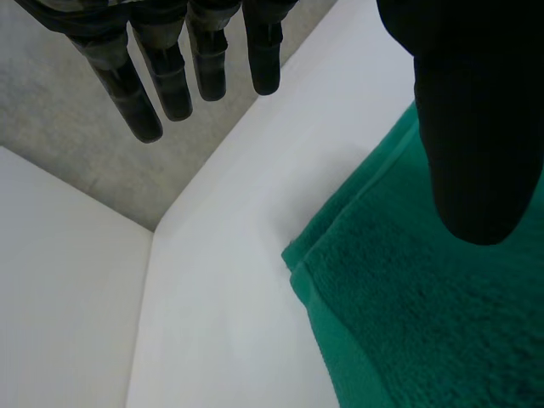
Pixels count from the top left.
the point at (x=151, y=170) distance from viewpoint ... 623 mm
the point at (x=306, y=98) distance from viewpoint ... 397 mm
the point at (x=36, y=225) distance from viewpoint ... 448 mm
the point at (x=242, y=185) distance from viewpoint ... 398 mm
